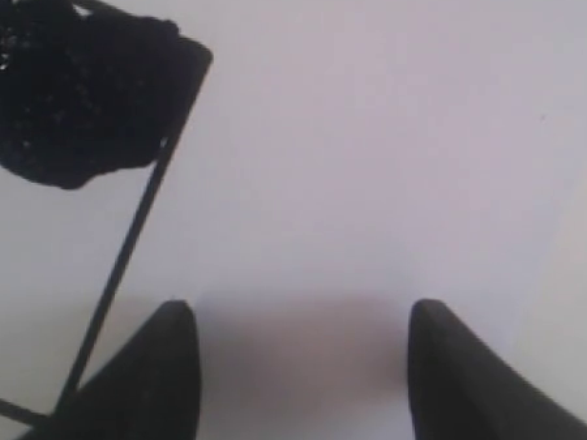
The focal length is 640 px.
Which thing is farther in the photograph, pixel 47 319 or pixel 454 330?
pixel 47 319

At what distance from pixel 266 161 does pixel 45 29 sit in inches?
2.02

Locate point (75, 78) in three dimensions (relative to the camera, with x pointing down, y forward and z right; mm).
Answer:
(-28, 130, -44)

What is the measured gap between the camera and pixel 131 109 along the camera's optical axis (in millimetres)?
131

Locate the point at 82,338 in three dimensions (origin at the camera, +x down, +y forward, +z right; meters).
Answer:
(0.024, 0.134, -0.043)

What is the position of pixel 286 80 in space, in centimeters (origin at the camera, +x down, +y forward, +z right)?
(-3.0, 13.6, -0.2)

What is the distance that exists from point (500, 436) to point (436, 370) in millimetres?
24

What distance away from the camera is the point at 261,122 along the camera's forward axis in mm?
136

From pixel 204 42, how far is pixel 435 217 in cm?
6.1

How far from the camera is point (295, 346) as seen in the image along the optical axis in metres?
0.135

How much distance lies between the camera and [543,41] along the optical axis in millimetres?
139

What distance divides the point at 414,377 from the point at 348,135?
0.052m

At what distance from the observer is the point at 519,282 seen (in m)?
0.138

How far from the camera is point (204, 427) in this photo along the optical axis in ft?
0.440

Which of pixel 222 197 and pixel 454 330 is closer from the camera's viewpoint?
pixel 454 330

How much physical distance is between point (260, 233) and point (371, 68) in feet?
0.139

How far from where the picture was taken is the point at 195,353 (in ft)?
0.390

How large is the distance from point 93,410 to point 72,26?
8.1cm

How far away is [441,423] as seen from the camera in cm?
9.9

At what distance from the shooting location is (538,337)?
0.138m

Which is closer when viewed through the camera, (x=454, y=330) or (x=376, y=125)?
(x=454, y=330)
